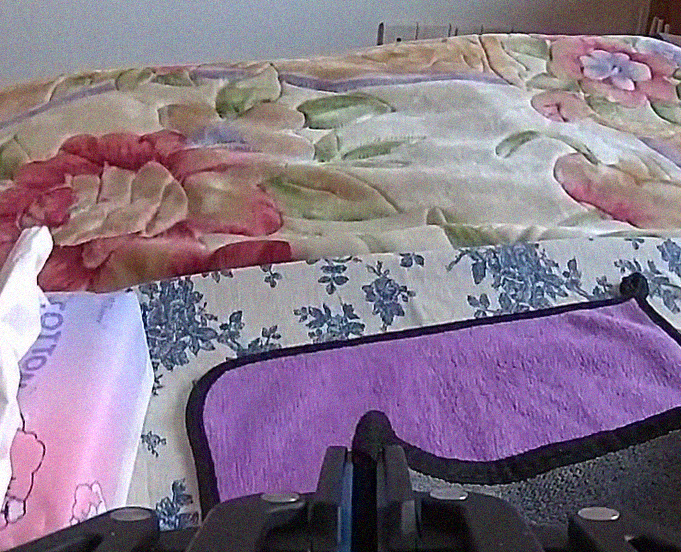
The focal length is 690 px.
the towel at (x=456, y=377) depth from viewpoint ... 0.35 m.
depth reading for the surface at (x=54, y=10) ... 1.33 m.
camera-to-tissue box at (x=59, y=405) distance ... 0.26 m.
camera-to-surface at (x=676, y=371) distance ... 0.35 m.
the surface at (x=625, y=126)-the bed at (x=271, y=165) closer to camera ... The bed at (x=271, y=165).
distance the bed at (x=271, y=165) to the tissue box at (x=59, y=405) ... 0.38 m.
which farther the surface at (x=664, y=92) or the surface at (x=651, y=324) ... The surface at (x=664, y=92).
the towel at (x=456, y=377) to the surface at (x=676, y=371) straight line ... 0.13 m.
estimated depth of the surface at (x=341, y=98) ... 0.72 m.
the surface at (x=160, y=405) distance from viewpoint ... 0.34 m.
